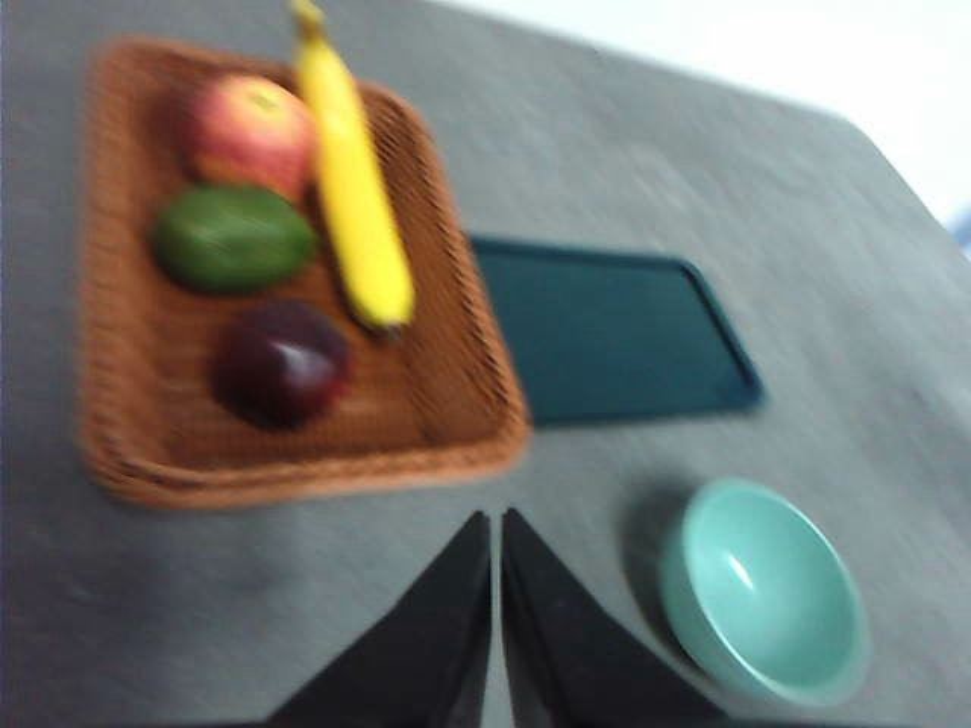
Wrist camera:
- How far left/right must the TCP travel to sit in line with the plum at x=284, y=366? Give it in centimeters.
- Left 9.5 cm.
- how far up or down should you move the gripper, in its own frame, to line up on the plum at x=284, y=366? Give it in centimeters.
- Down 3.7 cm.
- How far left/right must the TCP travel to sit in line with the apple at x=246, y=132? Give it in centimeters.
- Left 13.4 cm.
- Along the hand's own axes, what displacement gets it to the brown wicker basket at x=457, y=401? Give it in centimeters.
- Left 2.3 cm, down 7.8 cm, forward 23.8 cm.
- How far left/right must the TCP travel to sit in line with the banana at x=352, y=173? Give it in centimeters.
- Left 8.7 cm.
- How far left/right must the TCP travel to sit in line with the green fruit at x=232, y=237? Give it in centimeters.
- Left 13.2 cm.
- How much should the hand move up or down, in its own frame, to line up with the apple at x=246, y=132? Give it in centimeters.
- Up 5.8 cm.
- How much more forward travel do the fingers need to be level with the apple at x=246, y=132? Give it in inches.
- 11.1 in.
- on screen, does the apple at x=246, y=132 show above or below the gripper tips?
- Above.
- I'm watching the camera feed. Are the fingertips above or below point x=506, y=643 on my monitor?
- Above.
